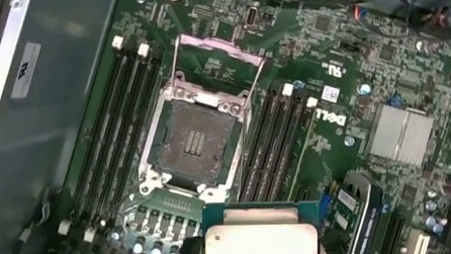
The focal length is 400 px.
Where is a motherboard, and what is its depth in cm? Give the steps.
Pixel: (236, 93)
Edge pixels: (84, 120), (448, 220)
Apparent size = √((448 − 84)² + (220 − 120)²) = 377 px
Actual size ≈ 30.6 cm
Depth = focal length × actual size ÷ apparent size = 400 × 30.6 ÷ 377 = 32.5 cm
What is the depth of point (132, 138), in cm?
31.9
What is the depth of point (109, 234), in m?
0.312
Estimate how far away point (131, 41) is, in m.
0.304
